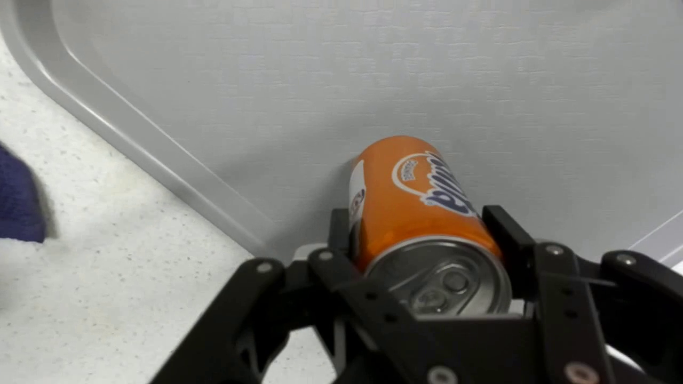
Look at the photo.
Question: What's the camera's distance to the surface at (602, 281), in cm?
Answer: 11.3 centimetres.

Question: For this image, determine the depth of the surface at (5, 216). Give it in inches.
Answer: 9.8 inches.

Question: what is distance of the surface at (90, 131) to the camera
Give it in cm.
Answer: 24.1 centimetres.

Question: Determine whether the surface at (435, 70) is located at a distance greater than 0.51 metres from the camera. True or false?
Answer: False.

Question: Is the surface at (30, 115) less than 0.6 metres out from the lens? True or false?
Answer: True.

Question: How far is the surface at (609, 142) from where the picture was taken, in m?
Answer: 0.248 metres.

